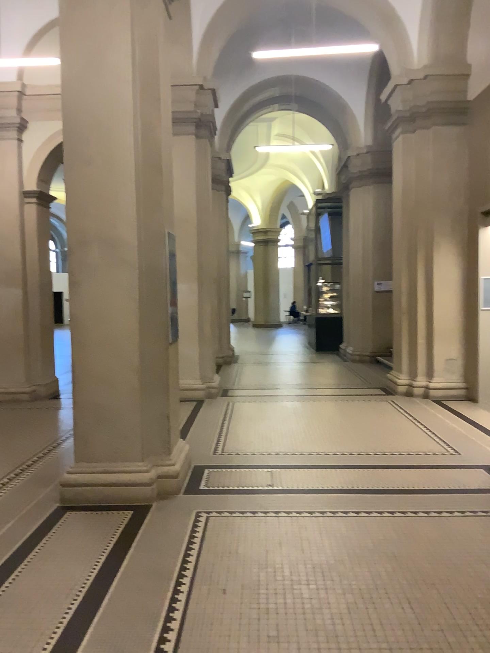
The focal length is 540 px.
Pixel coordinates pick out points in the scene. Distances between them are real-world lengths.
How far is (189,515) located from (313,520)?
2.85 ft

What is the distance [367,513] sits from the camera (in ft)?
12.6

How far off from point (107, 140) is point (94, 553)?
2.88m

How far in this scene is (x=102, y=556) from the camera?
3.18m

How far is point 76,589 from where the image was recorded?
9.25 ft

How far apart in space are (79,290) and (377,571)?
110 inches

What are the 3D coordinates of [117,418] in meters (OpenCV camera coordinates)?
(-0.98, 0.76, 4.19)

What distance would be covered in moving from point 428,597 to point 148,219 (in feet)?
10.3

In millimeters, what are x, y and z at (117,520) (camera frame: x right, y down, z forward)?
(-874, 1389, 3748)

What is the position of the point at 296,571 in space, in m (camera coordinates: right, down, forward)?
(0.29, 1.40, 3.02)

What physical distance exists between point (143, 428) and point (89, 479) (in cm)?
53

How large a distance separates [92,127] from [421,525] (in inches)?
144

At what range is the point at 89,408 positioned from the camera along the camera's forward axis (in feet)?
13.6

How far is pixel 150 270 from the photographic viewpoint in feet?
14.0

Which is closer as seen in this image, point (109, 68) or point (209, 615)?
point (209, 615)

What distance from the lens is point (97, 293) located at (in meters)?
4.11

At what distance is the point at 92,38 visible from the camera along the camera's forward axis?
4043 mm

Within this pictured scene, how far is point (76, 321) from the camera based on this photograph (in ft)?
13.6

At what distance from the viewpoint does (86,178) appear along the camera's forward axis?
407cm
